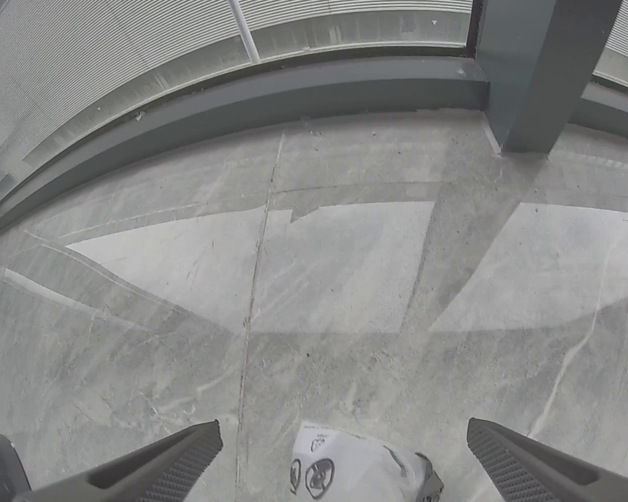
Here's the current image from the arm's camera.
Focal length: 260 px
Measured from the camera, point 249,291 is 0.392 meters away.
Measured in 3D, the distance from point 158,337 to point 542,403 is 0.573 meters.
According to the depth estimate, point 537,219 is 0.330 meters from the camera.
